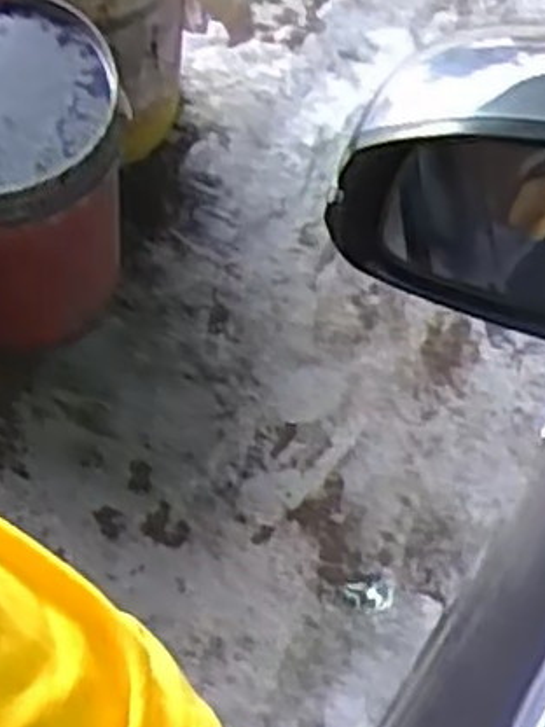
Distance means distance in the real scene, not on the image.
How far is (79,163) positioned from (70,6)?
25.3cm

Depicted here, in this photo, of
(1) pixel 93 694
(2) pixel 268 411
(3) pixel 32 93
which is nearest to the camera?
(1) pixel 93 694

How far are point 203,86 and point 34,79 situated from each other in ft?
1.82

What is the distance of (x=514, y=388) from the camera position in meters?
1.78

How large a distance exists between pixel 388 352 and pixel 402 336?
0.03 meters

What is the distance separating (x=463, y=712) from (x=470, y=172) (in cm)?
84.9

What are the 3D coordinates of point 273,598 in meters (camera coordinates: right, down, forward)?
(0.001, 0.310, 1.596)

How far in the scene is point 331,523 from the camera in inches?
65.10

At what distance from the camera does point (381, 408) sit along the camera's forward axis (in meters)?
1.74

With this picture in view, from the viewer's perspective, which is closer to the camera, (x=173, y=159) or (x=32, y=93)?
(x=32, y=93)

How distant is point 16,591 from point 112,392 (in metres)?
1.37

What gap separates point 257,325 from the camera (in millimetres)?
1802

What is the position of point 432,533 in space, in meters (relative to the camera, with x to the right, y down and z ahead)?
(0.217, 0.231, 1.648)

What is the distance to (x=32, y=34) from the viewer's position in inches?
61.96

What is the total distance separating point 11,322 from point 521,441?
731mm

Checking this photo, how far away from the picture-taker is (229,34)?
2.11m

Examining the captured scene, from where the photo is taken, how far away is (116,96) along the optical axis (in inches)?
61.13

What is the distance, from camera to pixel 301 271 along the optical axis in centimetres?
185.8

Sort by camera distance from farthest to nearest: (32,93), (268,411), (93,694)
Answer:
(268,411)
(32,93)
(93,694)

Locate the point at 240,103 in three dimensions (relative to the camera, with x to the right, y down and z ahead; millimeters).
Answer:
(-53, -418, 2052)

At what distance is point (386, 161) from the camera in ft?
2.00
